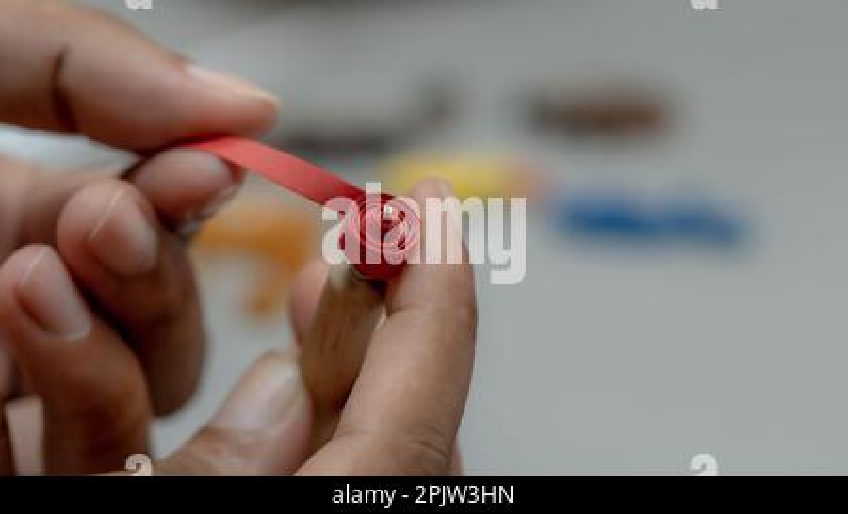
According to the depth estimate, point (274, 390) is 0.28 m from the camera.
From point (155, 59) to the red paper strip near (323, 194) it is 0.06 m.
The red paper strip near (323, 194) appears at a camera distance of 0.26 m.
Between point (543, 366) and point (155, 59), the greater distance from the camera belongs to point (543, 366).
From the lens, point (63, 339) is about 0.27 m away.
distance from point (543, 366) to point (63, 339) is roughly 0.14 m
